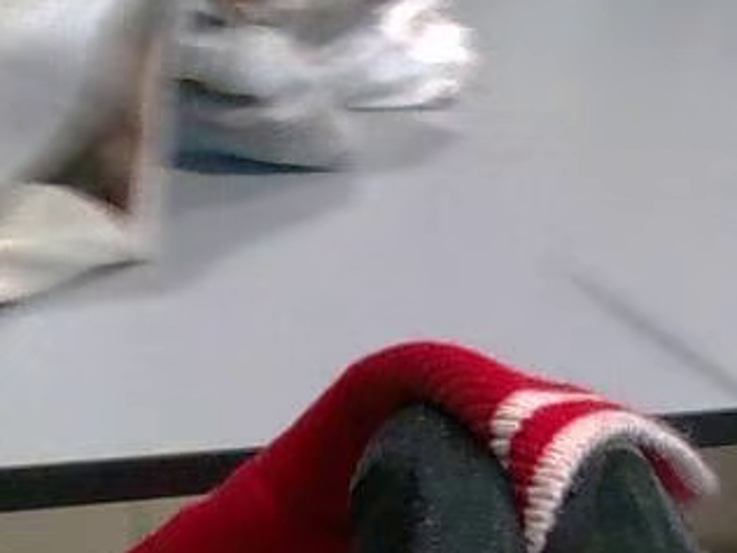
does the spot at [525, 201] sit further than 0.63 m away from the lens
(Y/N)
N
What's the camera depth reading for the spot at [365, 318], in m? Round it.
0.31
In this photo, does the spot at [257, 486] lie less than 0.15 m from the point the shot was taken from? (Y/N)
Y
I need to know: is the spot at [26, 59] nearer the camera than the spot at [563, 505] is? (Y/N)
N
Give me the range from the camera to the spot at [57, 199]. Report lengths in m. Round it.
0.31
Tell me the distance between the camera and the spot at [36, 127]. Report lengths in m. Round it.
0.30
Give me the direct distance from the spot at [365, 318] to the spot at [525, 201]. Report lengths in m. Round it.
0.12
